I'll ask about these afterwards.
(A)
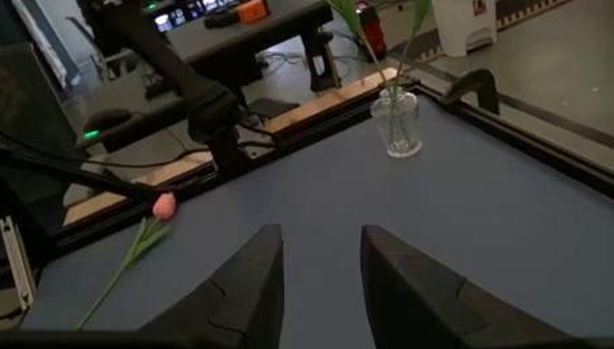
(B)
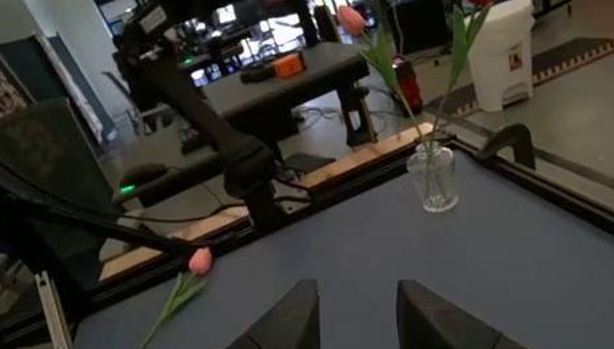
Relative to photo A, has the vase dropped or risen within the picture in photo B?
dropped
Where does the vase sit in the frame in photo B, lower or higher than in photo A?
lower
